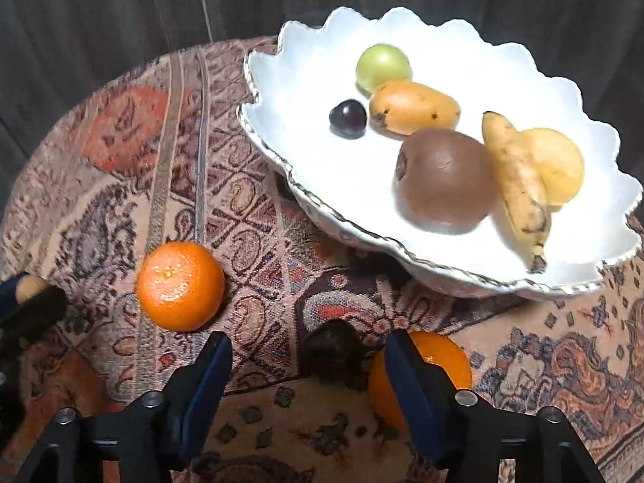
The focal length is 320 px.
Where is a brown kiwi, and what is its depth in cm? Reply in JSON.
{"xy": [446, 180], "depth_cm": 14.8}
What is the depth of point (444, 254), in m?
0.170
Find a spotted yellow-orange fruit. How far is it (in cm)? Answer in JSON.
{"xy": [414, 107], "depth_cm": 19.2}
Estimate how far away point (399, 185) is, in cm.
16.7
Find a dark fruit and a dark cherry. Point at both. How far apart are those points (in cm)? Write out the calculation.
Dark fruit: at (332, 354), depth ≈ 13.6 cm
Dark cherry: at (347, 119), depth ≈ 20.4 cm
Gap across the image ≈ 13.8 cm
Depth gap = 20.4 − 13.6 = 6.8 cm
Straight-line distance = √(gap across the image² + depth gap²) = √(13.8² + 6.8²) = 15.4 cm
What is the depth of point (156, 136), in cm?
23.6
